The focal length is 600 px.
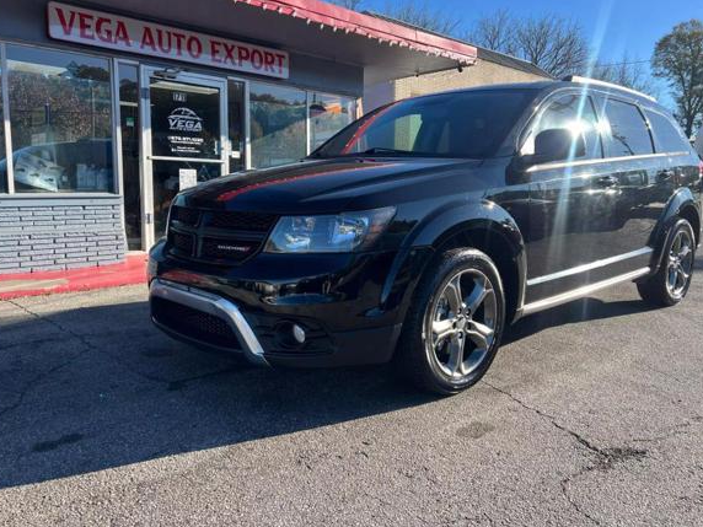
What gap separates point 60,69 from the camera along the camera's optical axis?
7.15 metres

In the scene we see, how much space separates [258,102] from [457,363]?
6.86m

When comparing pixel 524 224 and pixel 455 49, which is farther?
pixel 455 49

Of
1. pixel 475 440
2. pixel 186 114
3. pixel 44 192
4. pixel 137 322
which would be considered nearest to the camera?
pixel 475 440

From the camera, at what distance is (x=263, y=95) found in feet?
30.5

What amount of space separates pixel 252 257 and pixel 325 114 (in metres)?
7.66

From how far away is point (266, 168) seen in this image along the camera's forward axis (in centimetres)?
400

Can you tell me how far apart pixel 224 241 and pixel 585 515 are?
2.09 metres

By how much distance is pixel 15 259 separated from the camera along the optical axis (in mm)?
6805

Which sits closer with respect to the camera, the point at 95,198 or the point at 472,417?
the point at 472,417

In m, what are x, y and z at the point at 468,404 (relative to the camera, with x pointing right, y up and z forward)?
(0.66, -0.79, 3.39)

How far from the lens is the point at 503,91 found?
14.0 feet

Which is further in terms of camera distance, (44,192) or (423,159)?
(44,192)

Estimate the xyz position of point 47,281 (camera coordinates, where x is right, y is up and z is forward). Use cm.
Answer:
(-331, -20, 656)

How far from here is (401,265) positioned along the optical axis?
3.01 m

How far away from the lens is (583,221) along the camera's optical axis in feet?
13.7

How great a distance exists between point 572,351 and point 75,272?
564cm

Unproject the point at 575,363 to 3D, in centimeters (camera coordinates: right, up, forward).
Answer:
(152, -68, 408)

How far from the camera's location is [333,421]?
3170mm

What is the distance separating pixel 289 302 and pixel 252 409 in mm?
777

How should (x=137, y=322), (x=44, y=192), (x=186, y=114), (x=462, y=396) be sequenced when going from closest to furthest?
(x=462, y=396), (x=137, y=322), (x=44, y=192), (x=186, y=114)

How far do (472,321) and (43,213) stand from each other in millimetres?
5616

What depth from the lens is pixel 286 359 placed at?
294 cm
